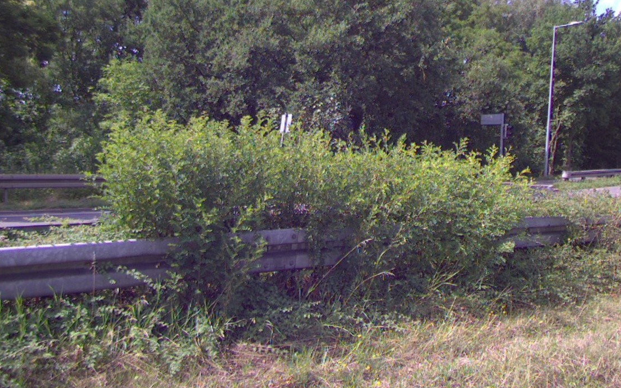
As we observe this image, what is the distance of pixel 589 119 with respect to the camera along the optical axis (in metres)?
40.5

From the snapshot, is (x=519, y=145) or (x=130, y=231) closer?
(x=130, y=231)

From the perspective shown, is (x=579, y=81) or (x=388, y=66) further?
(x=579, y=81)

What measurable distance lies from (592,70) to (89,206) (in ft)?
115

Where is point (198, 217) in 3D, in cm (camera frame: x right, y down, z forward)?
(-72, 14, 353)

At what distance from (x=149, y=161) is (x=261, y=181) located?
79cm

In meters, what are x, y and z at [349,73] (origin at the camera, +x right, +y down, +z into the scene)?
(1.72, -5.20, 24.68)

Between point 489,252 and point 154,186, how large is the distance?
125 inches

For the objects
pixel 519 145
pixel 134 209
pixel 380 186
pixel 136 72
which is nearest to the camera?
pixel 134 209

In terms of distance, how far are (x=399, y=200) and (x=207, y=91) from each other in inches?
1001

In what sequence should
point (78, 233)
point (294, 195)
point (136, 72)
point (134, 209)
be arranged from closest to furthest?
1. point (134, 209)
2. point (78, 233)
3. point (294, 195)
4. point (136, 72)

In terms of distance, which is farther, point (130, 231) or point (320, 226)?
point (320, 226)

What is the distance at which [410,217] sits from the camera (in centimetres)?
457

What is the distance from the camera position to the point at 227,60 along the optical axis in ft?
69.0

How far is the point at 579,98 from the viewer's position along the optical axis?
3431 centimetres

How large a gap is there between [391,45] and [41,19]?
13706 millimetres

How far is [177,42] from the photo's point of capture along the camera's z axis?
25.5 metres

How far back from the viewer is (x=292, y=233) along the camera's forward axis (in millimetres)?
4143

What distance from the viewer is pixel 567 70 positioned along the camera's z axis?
33.9 meters

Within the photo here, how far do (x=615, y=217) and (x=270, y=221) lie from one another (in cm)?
420

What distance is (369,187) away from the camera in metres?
4.56

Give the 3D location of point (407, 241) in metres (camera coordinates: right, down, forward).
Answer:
(0.77, 0.36, 4.49)

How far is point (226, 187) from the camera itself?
3723mm
